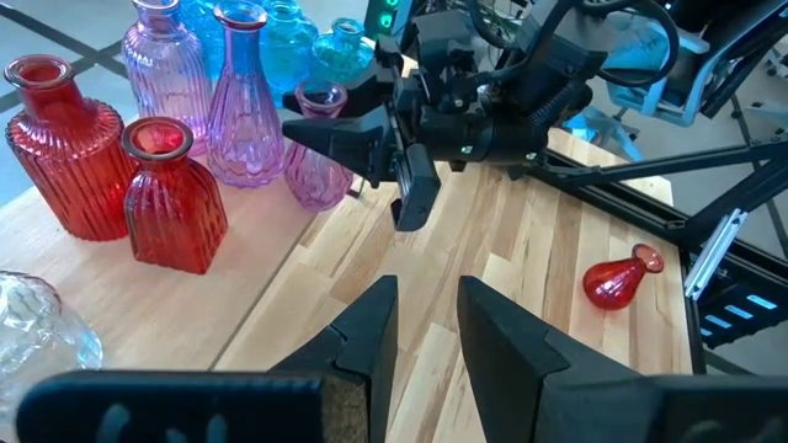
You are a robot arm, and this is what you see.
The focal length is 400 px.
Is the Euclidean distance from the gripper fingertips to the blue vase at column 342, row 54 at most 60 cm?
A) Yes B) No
A)
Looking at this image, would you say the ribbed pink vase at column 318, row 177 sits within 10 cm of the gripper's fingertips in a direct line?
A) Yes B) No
B)
